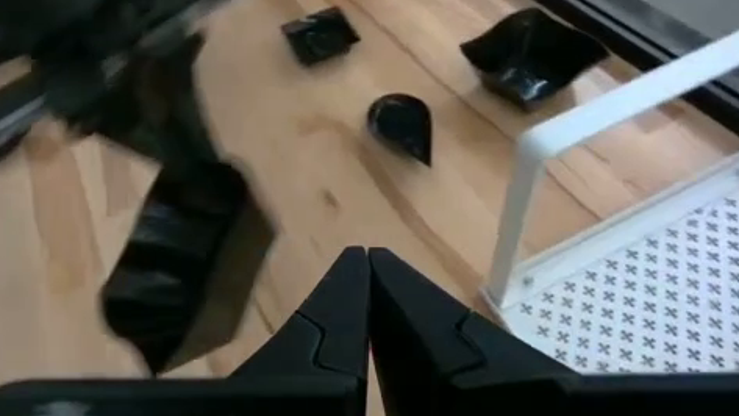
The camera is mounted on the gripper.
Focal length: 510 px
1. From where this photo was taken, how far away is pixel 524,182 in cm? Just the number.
21.9
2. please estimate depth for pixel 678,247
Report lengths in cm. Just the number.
34.0
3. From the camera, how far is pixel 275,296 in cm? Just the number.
34.5
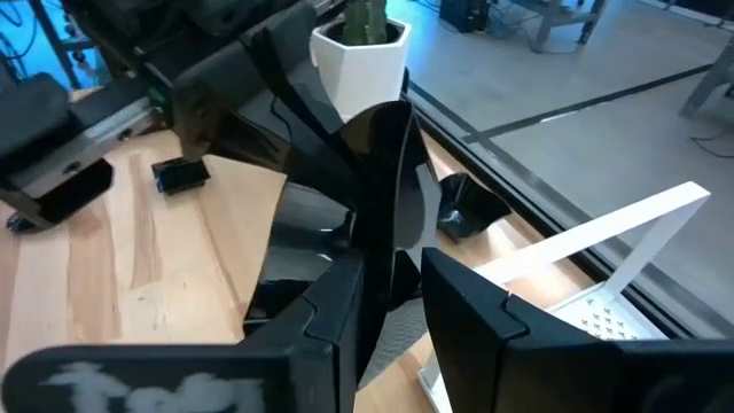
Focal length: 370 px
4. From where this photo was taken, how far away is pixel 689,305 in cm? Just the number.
140.6
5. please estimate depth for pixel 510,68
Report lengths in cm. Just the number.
283.4
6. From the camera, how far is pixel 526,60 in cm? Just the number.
295.3
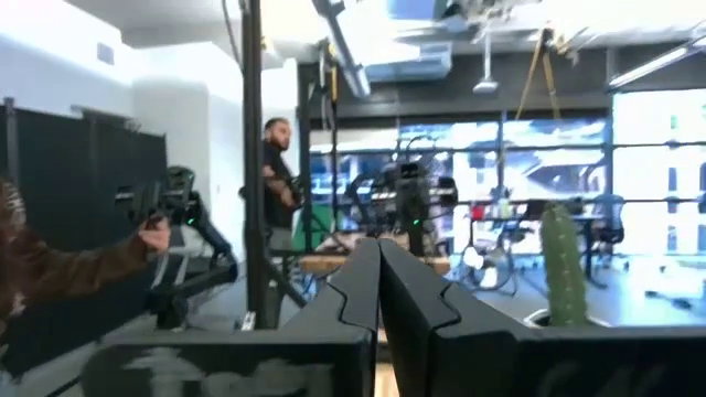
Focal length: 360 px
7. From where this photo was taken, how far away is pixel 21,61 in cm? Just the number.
271.4
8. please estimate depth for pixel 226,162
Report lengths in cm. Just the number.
402.6
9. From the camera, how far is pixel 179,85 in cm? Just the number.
379.1
